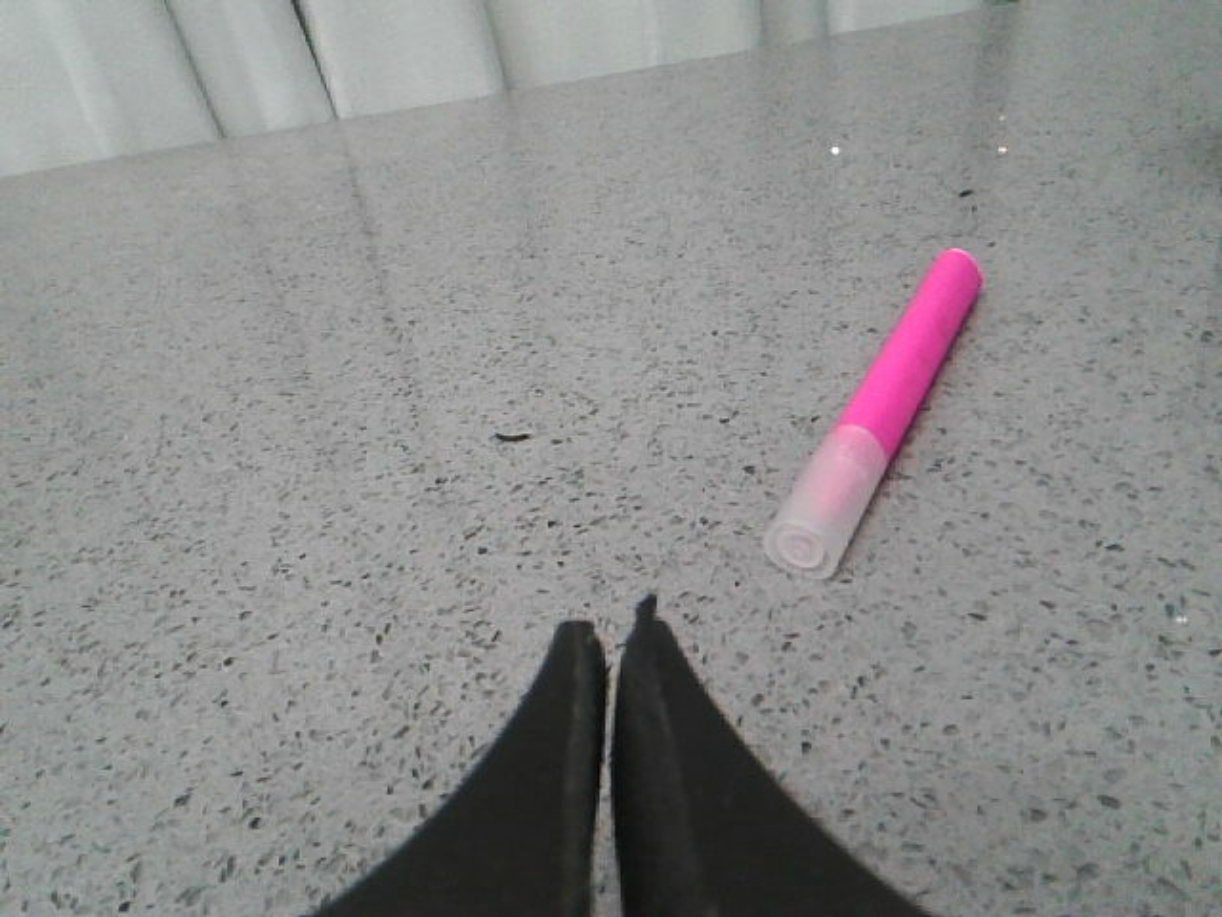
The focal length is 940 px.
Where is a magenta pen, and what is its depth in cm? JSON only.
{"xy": [812, 530], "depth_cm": 20.3}
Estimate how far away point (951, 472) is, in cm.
21.4
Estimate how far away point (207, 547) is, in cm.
23.8
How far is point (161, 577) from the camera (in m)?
0.231
